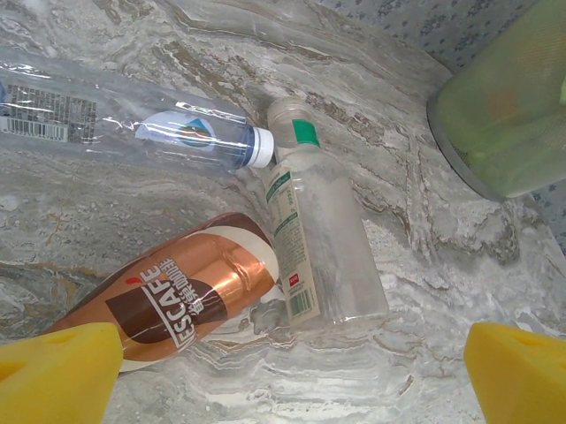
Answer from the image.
Q1. Viewed from the camera, which direction does the brown coffee bottle located at (168,298) move if it trades places with the white-labelled bottle located at (331,282): left or right?
A1. right

Q2. If the image were flipped left-to-right, on which side of the brown coffee bottle located at (168,298) would the white-labelled bottle located at (331,282) be, left or right?
A2. left

